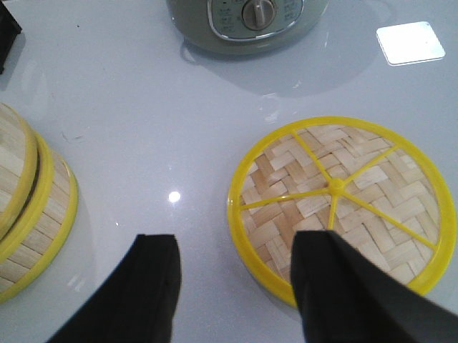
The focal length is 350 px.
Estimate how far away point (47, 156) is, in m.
0.394
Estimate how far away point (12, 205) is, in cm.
33.3
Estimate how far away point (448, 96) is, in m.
0.436
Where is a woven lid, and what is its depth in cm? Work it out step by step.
Location: (344, 175)
Edge pixels: (229, 217), (451, 199)
Span in the image = √((451 - 229)² + (217 - 199)²) = 223 px
Physical span ≈ 21.6 cm
Depth = focal length · physical span / span in the image = 350 · 21.6 / 223 = 33.9 cm
